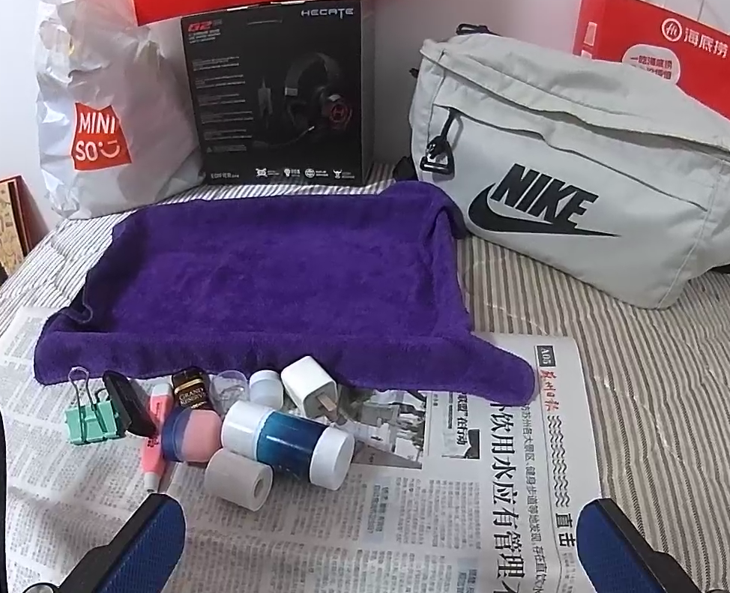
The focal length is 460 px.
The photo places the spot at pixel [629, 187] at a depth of thirty-four centimetres.
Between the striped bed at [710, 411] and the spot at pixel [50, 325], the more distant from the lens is the spot at pixel [50, 325].
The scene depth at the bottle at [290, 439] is twenty-five centimetres.
